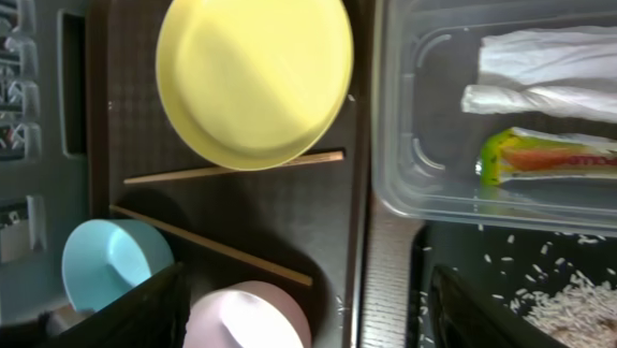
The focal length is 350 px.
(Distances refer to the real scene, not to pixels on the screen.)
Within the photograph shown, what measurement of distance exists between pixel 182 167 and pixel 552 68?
1.044 ft

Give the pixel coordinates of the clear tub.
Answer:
[394,135]

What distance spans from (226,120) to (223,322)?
200 millimetres

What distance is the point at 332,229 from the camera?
0.306 metres

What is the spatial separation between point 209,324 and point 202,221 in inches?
3.90

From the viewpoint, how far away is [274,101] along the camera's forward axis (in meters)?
0.307

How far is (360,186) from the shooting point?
294 millimetres

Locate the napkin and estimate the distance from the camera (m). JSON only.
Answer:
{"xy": [567, 72], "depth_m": 0.226}

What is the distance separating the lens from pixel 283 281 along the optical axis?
0.327 m

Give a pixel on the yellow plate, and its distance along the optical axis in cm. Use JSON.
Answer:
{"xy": [254, 66], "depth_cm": 31.0}

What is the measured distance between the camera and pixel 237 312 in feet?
1.126

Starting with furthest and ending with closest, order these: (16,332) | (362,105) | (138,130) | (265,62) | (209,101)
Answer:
(138,130) → (209,101) → (265,62) → (362,105) → (16,332)

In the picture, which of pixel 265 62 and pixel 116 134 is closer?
pixel 265 62

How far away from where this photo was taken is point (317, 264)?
12.39 inches

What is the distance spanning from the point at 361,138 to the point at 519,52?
0.125m

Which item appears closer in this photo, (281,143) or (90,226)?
(281,143)

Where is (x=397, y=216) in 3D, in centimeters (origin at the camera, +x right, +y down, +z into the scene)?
(7.3, 3.5, 28.6)

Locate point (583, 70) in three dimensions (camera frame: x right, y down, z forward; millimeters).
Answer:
(178, -67, 224)

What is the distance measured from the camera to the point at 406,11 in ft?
0.866

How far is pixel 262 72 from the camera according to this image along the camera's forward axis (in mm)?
308
